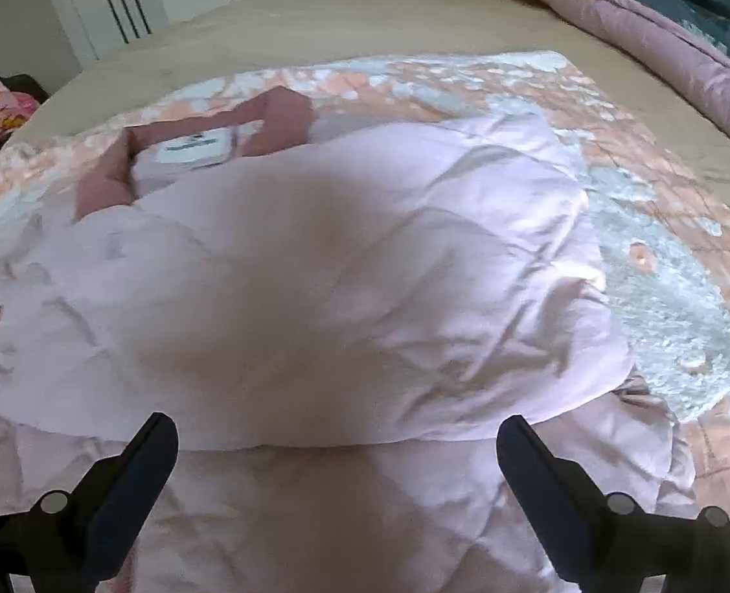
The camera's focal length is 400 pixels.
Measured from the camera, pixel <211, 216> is 192 millimetres away.
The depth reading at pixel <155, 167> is 299 millimetres.
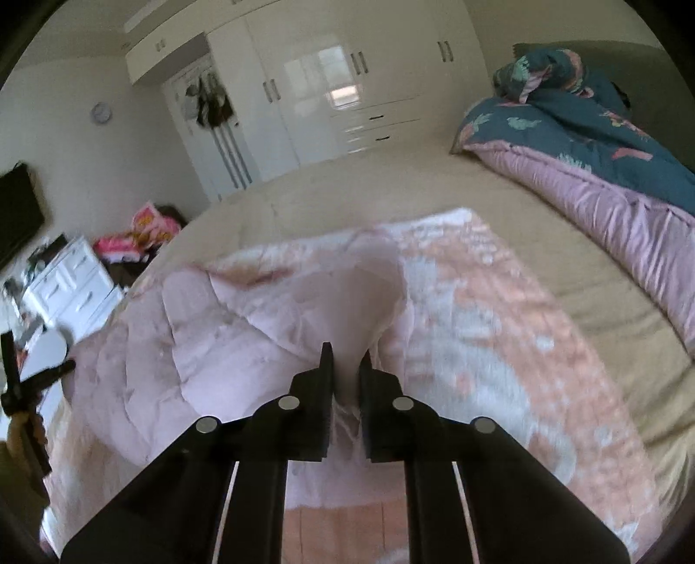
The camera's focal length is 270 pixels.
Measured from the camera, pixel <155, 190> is 1963 millimetres away.
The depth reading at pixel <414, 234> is 471 millimetres.
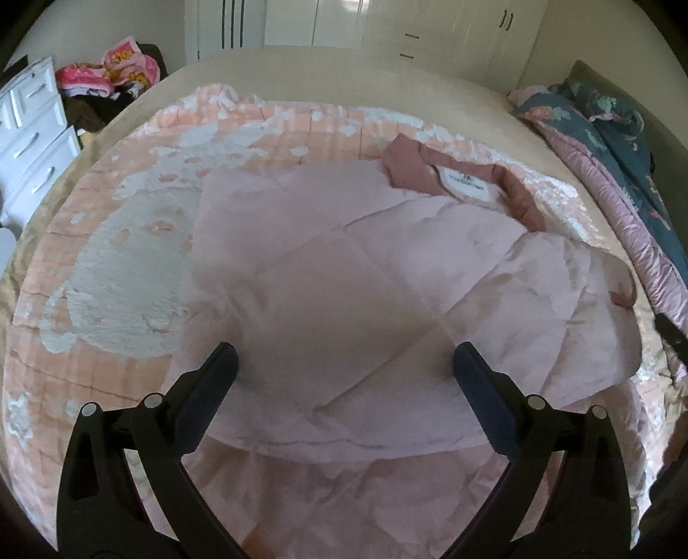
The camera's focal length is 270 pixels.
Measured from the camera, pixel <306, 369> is 112 millimetres away.
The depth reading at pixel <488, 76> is 1613 millimetres.
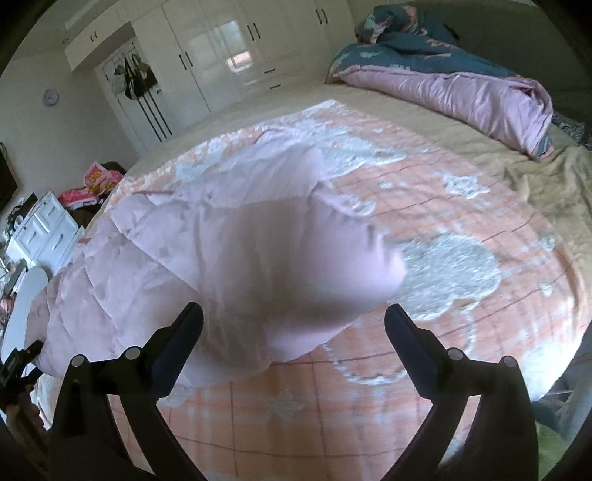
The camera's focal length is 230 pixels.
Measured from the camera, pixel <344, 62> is 744 millimetres away.
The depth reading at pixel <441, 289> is 151 millimetres.
